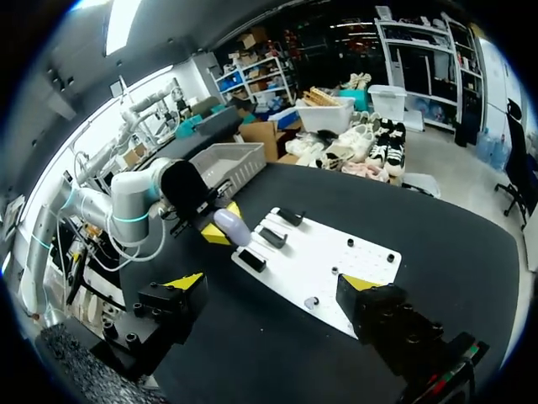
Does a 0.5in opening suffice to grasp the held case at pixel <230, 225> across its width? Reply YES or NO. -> NO.
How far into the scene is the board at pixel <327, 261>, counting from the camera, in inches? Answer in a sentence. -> The distance between the lens and the board at pixel <327, 261> is 11.4in.
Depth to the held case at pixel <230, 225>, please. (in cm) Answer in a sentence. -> The distance from the camera to the held case at pixel <230, 225> is 20.0cm.
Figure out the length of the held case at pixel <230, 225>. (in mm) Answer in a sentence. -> The span of the held case at pixel <230, 225> along its longest direction is 57mm.
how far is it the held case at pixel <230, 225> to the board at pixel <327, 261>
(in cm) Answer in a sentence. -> The board at pixel <327, 261> lies at a distance from the held case at pixel <230, 225> of about 18.2cm.
